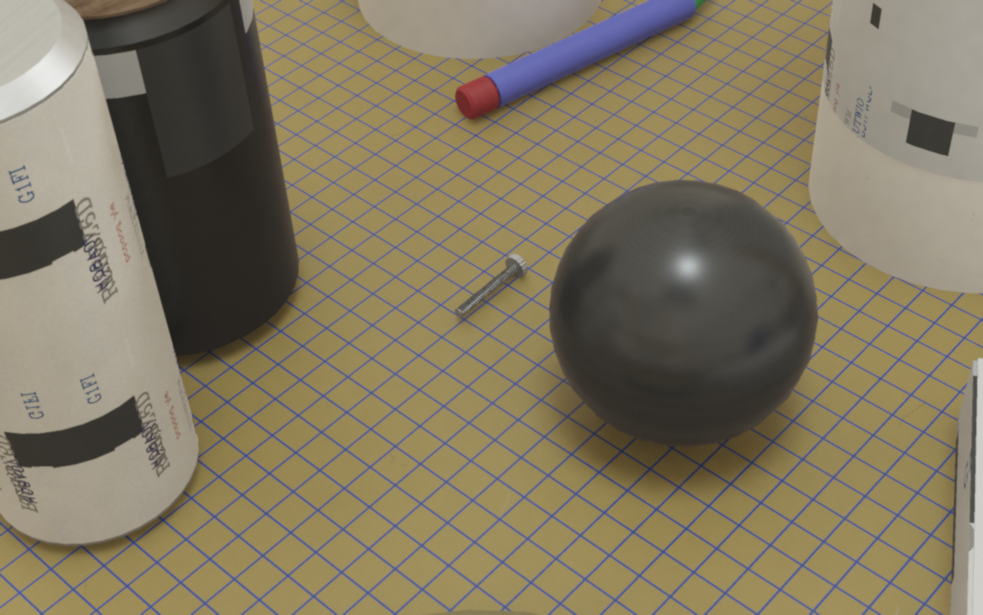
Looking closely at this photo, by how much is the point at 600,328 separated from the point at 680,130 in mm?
151

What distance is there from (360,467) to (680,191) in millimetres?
109

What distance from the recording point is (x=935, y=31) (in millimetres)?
373

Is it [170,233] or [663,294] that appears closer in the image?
[663,294]

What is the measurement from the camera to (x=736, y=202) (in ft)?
1.174

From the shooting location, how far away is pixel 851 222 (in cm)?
43.1

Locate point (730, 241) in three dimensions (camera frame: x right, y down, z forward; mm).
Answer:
(56, -15, 347)

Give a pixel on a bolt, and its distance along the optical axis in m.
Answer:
(511, 269), 0.432 m

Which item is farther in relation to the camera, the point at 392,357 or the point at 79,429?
the point at 392,357

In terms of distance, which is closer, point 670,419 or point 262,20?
point 670,419

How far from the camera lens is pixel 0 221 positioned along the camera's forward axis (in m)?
0.296

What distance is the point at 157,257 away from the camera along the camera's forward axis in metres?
0.385

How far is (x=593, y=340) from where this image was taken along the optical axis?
0.352m

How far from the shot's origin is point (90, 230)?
1.024 ft

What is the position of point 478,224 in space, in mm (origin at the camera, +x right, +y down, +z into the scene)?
(-4, -25, 454)

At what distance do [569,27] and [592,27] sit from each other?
0.056 ft

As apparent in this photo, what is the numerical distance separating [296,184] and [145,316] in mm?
138

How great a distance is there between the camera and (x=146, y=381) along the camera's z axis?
1.140 feet
